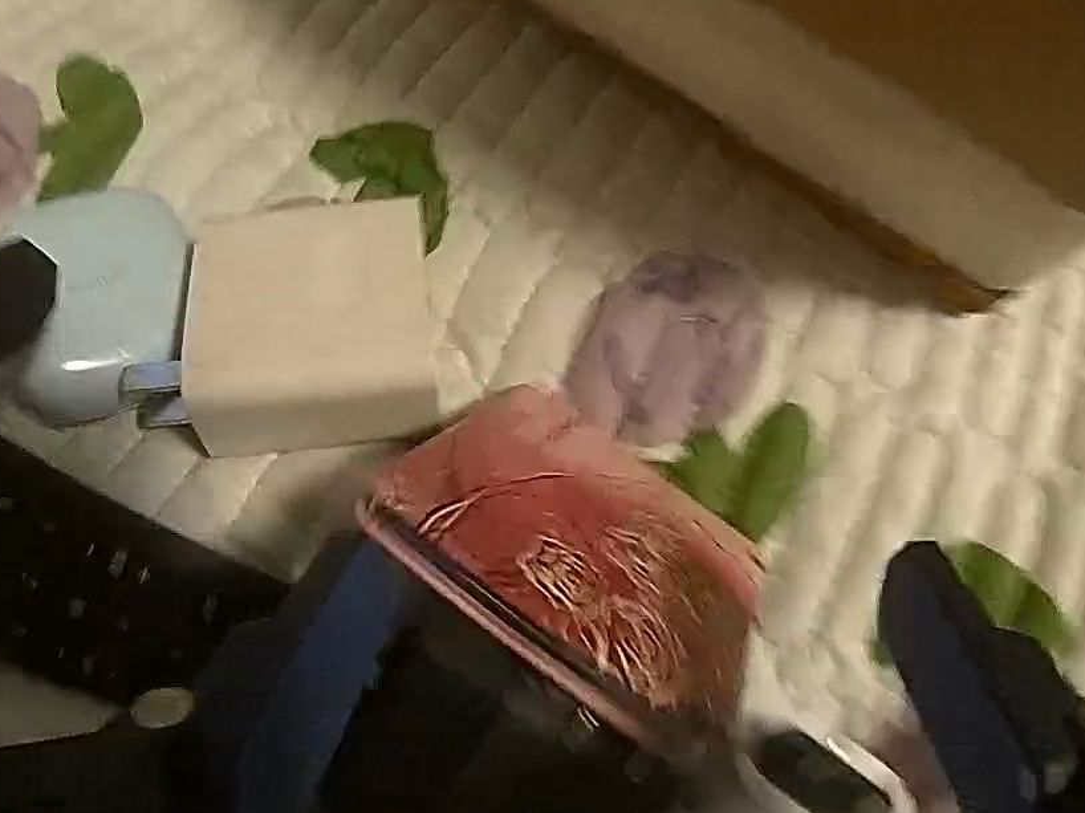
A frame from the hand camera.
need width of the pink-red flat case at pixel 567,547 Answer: I'd estimate 65 millimetres.
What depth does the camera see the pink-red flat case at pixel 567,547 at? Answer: I'd estimate 126 millimetres.
